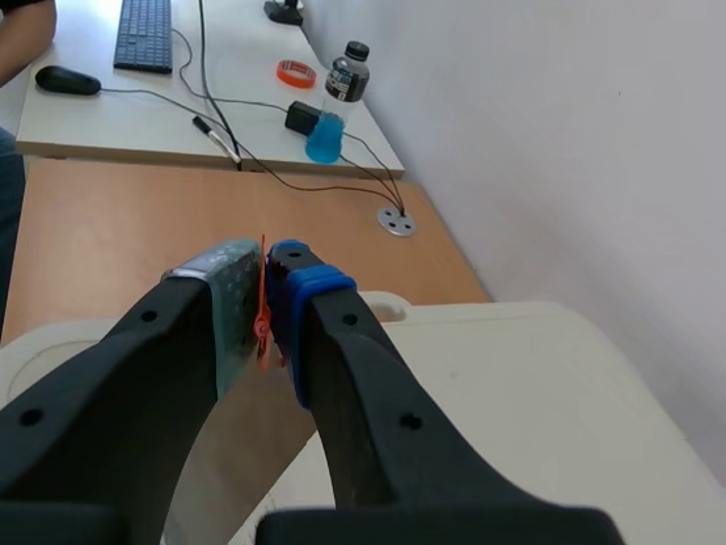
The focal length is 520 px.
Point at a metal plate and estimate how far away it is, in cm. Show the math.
Position in the image: (399, 224)
Edge pixels: (377, 216), (415, 227)
Span in the image = √((415 − 377)² + (227 − 216)²) = 40 px
Physical span ≈ 7.0 cm
Distance = focal length × physical span / span in the image = 520 × 7.0 / 40 = 91.0 cm
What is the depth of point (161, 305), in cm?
9.1
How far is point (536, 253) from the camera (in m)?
0.755
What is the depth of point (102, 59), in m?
0.993
